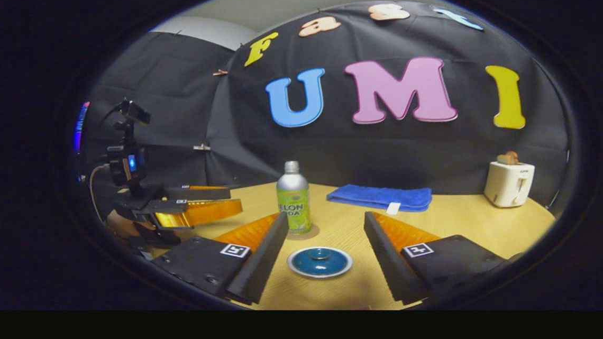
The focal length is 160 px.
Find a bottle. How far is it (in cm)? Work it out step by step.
Position in the image: (293, 199)
Endpoints: (277, 199), (308, 196)
Size in the image = sqrt((308 - 277)^2 + (199 - 196)^2) = 31 px
Actual size: about 6.1 cm
Distance from the camera = focal length * actual size / size in the image = 160 * 6.1 / 31 = 31.5 cm
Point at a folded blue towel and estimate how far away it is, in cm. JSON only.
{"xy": [380, 197], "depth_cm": 50.8}
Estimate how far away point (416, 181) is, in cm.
51.4
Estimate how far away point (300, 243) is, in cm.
28.6
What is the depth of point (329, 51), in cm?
51.2
